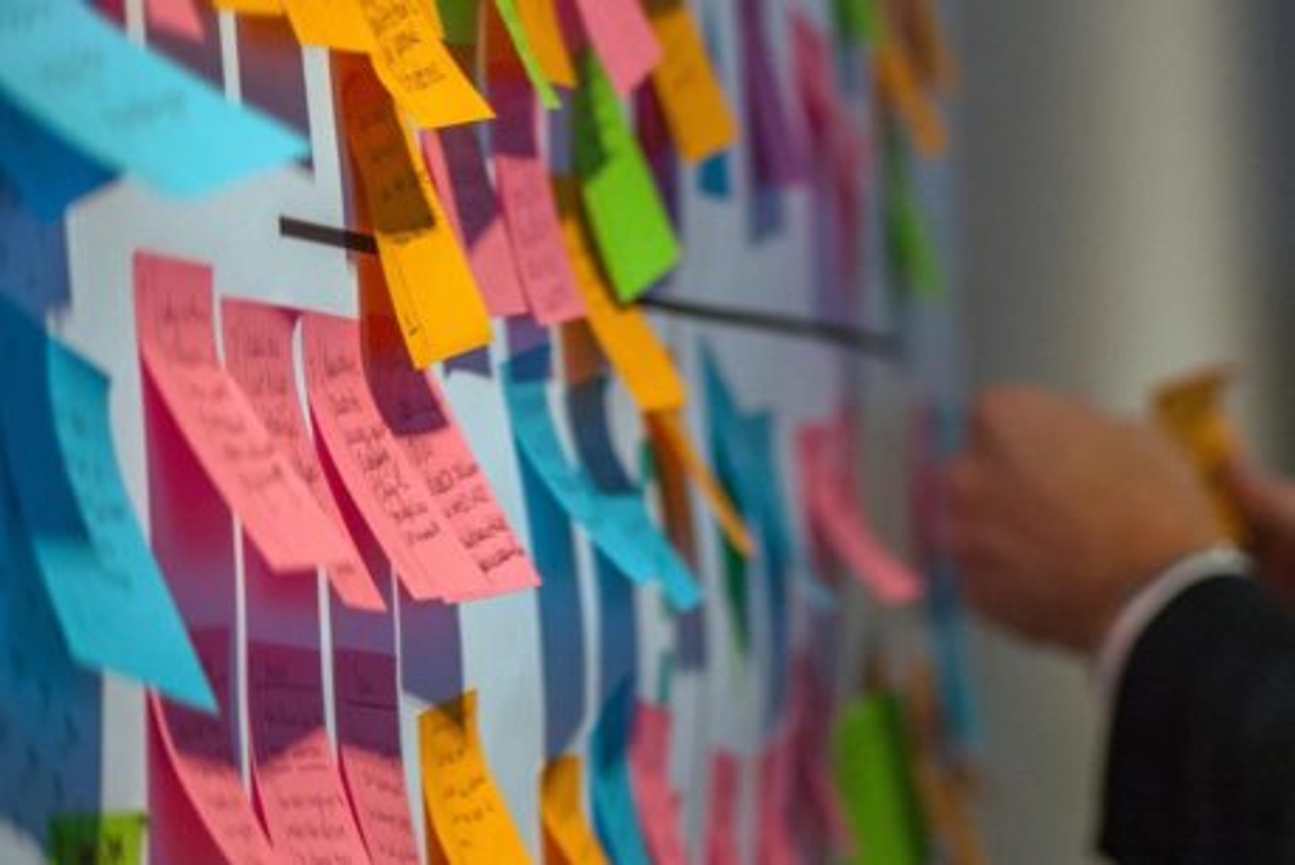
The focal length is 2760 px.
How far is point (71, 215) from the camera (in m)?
0.567
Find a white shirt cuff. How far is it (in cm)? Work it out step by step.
Location: (1155, 604)
Edge pixels: (1096, 669), (1234, 548)
Size in the image = √((1234 − 1096)² + (669 − 548)²) = 184 px
Real size ≈ 6.3 cm
Distance from the camera = focal length × real size / size in the image = 2760 × 6.3 / 184 = 94.5 cm
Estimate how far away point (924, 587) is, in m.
1.153
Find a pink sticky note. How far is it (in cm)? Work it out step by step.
Location: (223, 418)
Edge pixels: (136, 254), (308, 567)
Size in the image = √((308 − 136)² + (567 − 254)²) = 357 px
Real size ≈ 7.6 cm
Distance from the camera = focal length × real size / size in the image = 2760 × 7.6 / 357 = 58.8 cm
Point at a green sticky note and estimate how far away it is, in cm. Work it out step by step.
Location: (620, 190)
Edge pixels: (584, 54), (646, 288)
Size in the image = √((646 − 584)² + (288 − 54)²) = 242 px
Real size ≈ 6.6 cm
Distance from the camera = focal length × real size / size in the image = 2760 × 6.6 / 242 = 75.3 cm
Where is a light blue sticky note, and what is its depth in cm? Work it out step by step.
Location: (592, 502)
Edge pixels: (502, 367), (688, 607)
Size in the image = √((688 − 502)² + (607 − 367)²) = 304 px
Real size ≈ 8.0 cm
Distance from the camera = focal length × real size / size in the image = 2760 × 8.0 / 304 = 72.6 cm
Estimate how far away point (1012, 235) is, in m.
1.287
